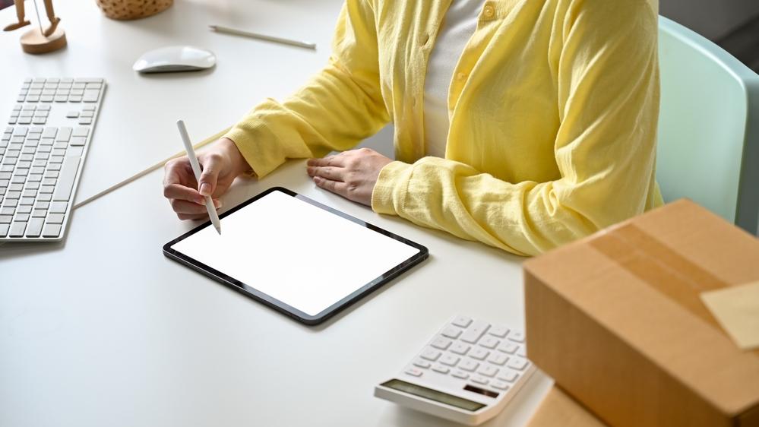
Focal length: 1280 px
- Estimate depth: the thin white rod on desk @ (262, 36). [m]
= 1.9
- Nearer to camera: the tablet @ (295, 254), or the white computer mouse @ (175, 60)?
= tablet
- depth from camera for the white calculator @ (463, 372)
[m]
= 1.2
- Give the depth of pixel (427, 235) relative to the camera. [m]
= 1.4
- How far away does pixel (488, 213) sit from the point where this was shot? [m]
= 1.4
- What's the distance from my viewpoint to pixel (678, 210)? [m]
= 1.0
